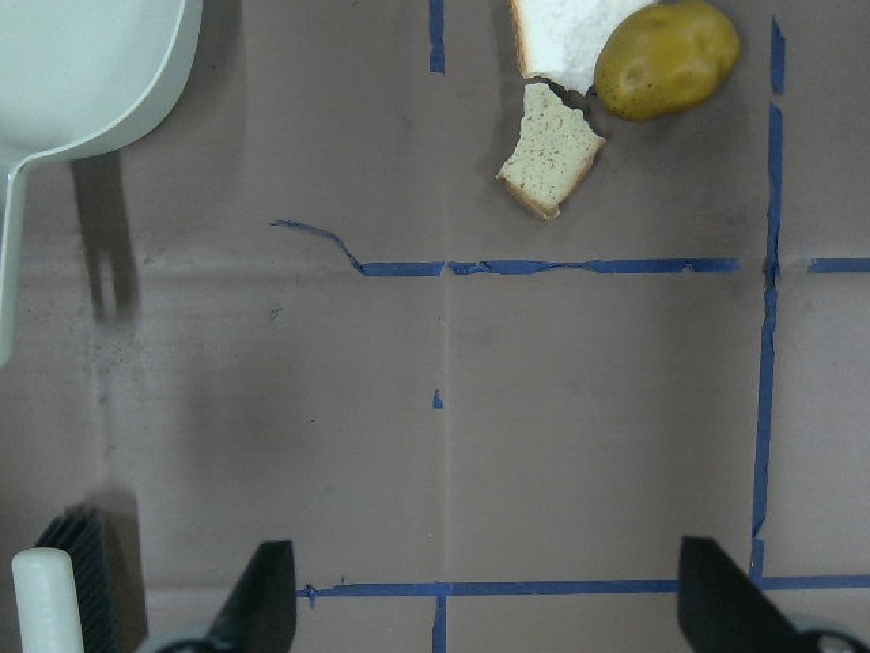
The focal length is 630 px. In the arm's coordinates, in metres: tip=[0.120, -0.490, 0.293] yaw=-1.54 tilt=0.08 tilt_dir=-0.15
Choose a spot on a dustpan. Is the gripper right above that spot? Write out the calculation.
Dustpan: pixel (95, 71)
Going straight down, the gripper lands at: (450, 391)
Offset right in the picture ≈ -0.238 m
Offset up in the picture ≈ 0.229 m
Picture right, in the arm's axes = (cos(yaw), sin(yaw)) = (cos(-1.54), sin(-1.54)) = (0.031, -1.000)
Picture up, in the arm's axes = (-sin(yaw), cos(yaw)) = (1.000, 0.031)
Move = offset right × picture right + offset up × picture up = -0.238 × (0.031, -1.000) + 0.229 × (1.000, 0.031) = (0.222, 0.245) m
New position = tip + move = (0.120, -0.490) + (0.222, 0.245) = (0.342, -0.245) m
Length of the move = √(0.222² + 0.245²) = 0.331 m
Lined up (within 0.02 m)? 0.331 ≥ 0.02, so no
